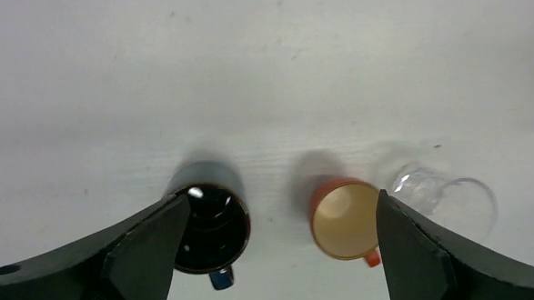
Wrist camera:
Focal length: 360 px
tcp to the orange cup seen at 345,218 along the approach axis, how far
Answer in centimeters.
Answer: 6 cm
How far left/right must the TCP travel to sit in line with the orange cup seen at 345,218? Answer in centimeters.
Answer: Right by 5 cm
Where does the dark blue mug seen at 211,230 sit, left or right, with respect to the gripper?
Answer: Left
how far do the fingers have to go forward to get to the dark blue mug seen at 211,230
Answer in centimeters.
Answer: 4 cm
